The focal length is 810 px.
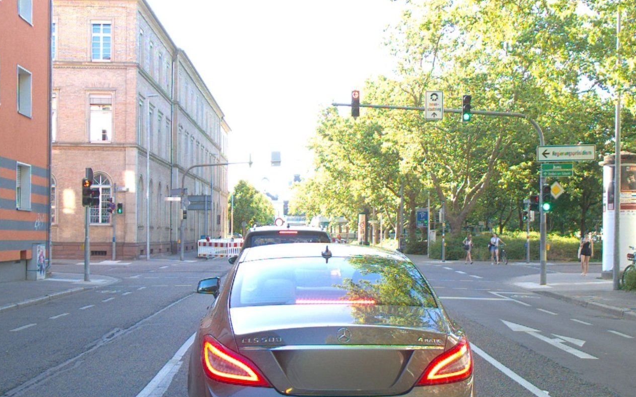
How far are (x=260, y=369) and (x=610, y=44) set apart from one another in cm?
1974

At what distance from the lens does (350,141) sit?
73.8 metres

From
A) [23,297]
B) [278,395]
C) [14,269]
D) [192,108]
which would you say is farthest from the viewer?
[192,108]

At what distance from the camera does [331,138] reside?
2754 inches

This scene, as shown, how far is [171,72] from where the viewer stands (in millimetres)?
56372

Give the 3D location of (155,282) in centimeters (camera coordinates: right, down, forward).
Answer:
(-523, 258, 2618)

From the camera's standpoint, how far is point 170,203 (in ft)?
184

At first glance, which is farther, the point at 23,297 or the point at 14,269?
the point at 14,269

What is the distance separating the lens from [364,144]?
66051 mm

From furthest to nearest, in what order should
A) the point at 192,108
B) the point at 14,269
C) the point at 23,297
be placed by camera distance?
the point at 192,108 > the point at 14,269 > the point at 23,297

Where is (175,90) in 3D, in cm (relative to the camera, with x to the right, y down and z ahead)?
(-989, -713, 5687)

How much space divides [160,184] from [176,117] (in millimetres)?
6310

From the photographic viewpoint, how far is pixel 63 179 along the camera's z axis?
145ft

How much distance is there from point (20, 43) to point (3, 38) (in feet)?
4.72

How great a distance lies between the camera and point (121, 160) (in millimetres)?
44277

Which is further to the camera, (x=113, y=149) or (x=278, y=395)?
(x=113, y=149)

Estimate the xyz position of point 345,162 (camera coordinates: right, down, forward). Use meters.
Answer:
(2.44, -3.06, 73.55)

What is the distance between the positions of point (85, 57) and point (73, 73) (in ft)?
3.47

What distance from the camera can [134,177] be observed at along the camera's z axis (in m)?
44.2

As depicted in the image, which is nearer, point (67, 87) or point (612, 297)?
point (612, 297)

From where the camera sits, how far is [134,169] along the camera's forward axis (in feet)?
145

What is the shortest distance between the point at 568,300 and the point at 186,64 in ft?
144

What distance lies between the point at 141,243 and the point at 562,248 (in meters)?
24.5
